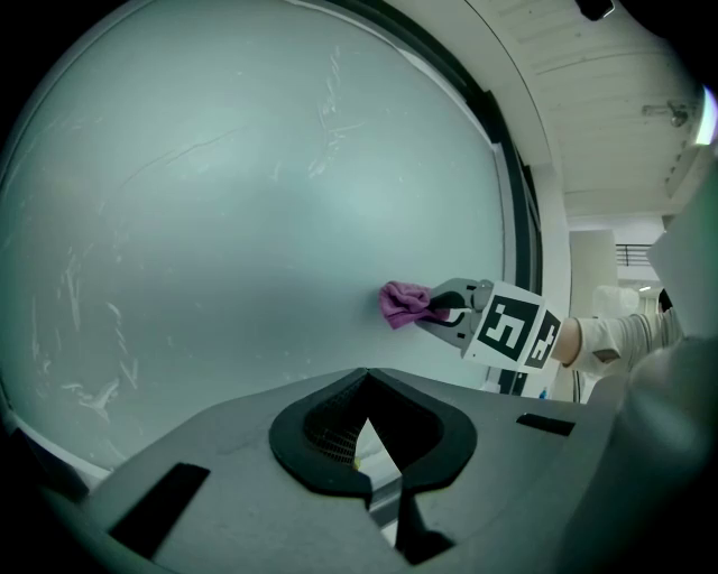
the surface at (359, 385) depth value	9.4 cm
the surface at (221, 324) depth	15.5 cm
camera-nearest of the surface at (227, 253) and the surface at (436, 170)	the surface at (227, 253)
